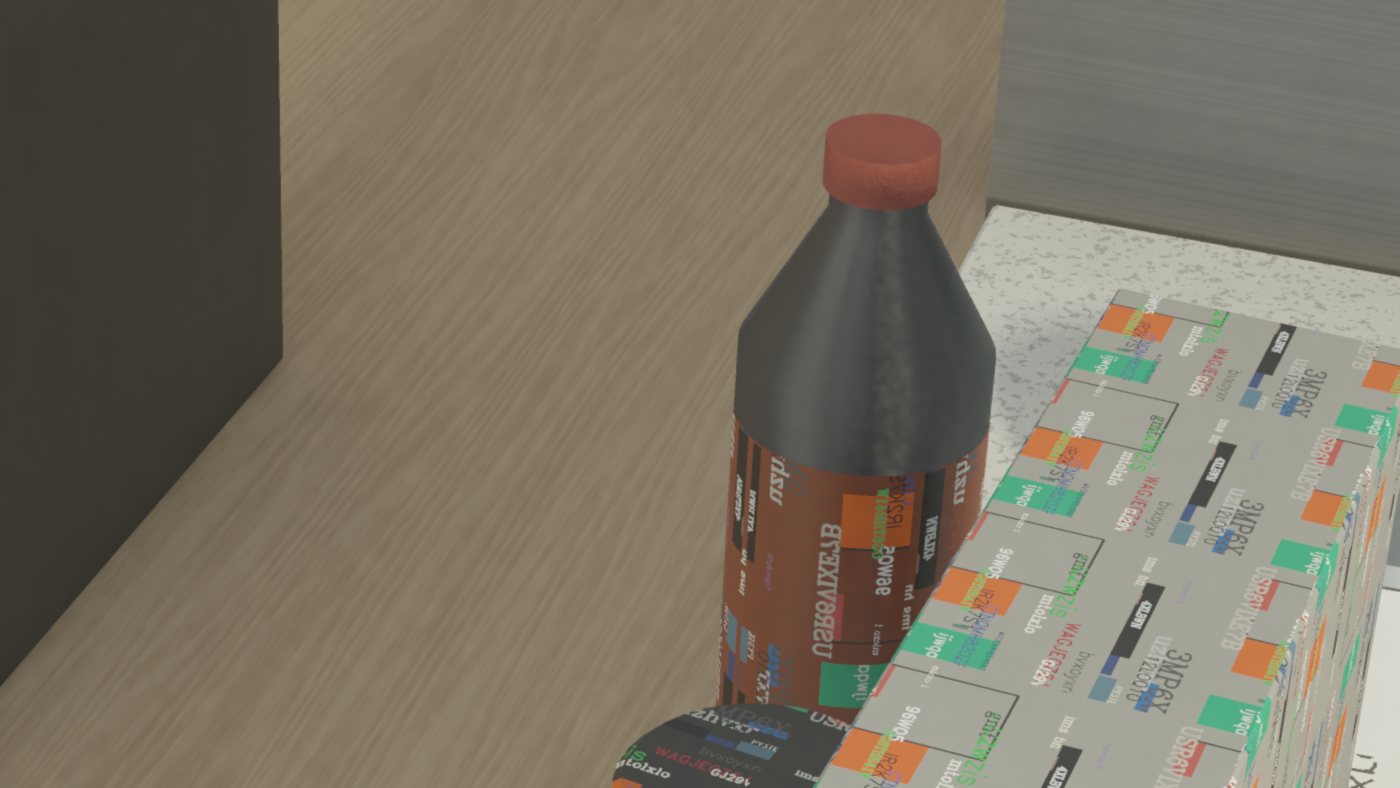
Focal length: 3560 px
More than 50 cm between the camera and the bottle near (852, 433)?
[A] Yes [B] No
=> [A] Yes
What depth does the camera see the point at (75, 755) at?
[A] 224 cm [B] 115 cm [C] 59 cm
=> [A] 224 cm
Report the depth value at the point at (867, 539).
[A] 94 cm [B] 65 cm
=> [A] 94 cm
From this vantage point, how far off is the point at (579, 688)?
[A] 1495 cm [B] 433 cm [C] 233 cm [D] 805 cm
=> [C] 233 cm
